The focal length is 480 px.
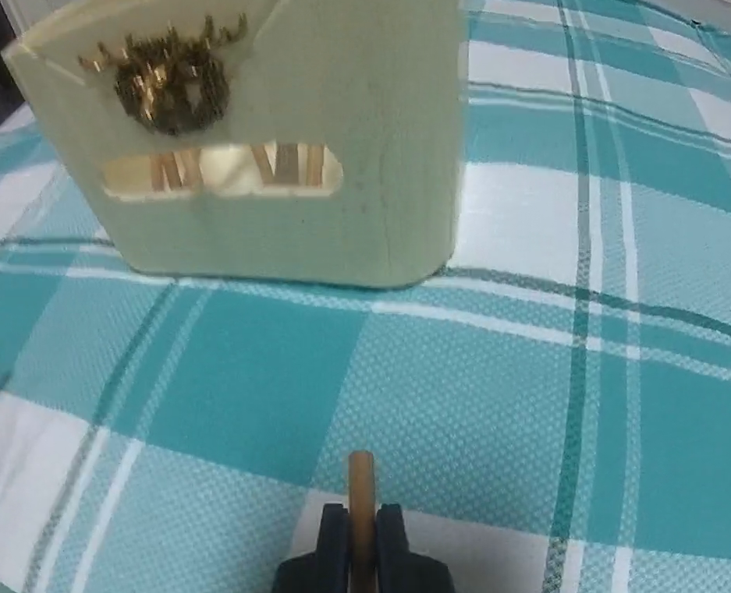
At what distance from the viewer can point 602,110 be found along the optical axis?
265 millimetres

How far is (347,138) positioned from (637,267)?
0.133 meters

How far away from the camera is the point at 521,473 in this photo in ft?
0.443

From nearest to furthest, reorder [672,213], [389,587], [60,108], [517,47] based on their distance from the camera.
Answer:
[389,587] → [60,108] → [672,213] → [517,47]

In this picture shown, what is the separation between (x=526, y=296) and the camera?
178 mm

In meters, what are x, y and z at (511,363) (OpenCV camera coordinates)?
(0.051, 0.022, 0.160)

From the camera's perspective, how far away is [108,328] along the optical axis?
0.631 ft

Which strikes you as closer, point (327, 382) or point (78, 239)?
point (327, 382)

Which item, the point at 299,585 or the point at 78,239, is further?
the point at 78,239

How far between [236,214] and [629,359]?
0.496 feet

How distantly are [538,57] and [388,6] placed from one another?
0.277 meters

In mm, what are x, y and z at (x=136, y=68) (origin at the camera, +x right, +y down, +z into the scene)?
(-66, -71, 119)

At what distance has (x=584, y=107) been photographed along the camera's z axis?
26.7 centimetres

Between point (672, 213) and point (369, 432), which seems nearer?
point (369, 432)

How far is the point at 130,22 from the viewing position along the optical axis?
0.352 feet

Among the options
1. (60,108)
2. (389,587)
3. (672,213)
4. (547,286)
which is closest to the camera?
(389,587)

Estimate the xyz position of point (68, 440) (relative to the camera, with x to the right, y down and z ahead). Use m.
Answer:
(-0.119, 0.052, 0.158)

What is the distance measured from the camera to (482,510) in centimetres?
12.9

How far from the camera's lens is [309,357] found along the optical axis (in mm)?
170

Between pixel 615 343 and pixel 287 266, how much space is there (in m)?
0.128

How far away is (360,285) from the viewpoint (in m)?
0.186

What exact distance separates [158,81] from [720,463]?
21.6 centimetres

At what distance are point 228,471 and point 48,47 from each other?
0.510 feet
